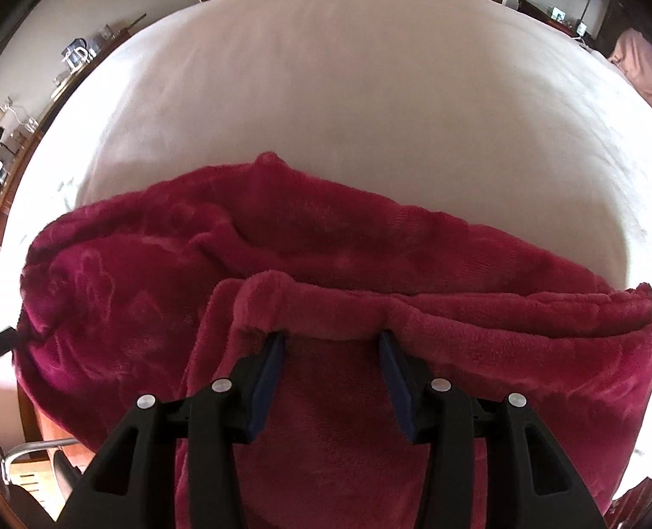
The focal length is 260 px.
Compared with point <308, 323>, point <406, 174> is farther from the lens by 1.8 inches.
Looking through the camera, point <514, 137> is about 5.9 inches away.
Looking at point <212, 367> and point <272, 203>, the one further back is point <272, 203>.
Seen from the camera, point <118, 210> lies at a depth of 6.2 inches.
